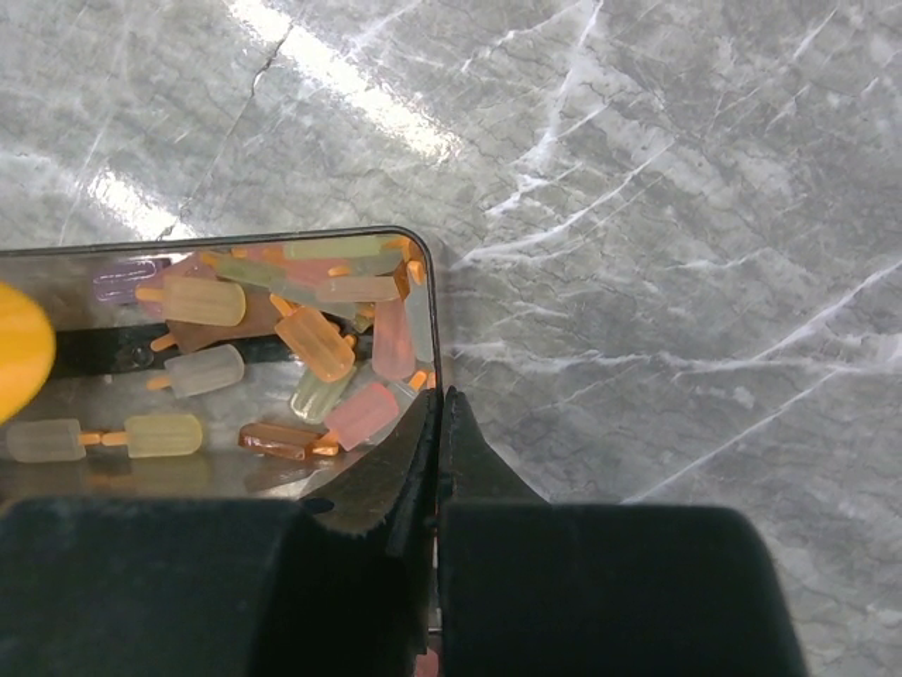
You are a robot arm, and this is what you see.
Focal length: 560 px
**What is the forward (approach-axis) distance from the jaw tips to the yellow-orange plastic scoop at (26, 332)? A rough figure will do. Answer in a sentence.**
The axial distance from the jaws to the yellow-orange plastic scoop at (26, 332) is 28 mm.

**Need to know: does aligning with the yellow-orange plastic scoop at (26, 332) require a leftward move of the jaws? Yes or no?**
Yes

